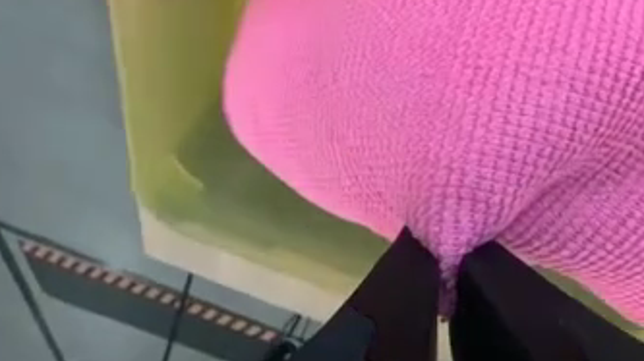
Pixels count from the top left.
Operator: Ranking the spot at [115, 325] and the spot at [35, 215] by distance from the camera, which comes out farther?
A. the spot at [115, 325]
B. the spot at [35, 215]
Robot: A
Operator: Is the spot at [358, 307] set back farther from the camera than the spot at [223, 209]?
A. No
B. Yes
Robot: A
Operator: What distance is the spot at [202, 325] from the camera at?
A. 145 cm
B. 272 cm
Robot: B
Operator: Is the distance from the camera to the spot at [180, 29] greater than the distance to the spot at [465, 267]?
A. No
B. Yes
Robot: B
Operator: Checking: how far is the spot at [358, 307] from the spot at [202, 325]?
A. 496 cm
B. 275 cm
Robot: B
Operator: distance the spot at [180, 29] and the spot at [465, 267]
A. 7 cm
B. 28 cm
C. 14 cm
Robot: C
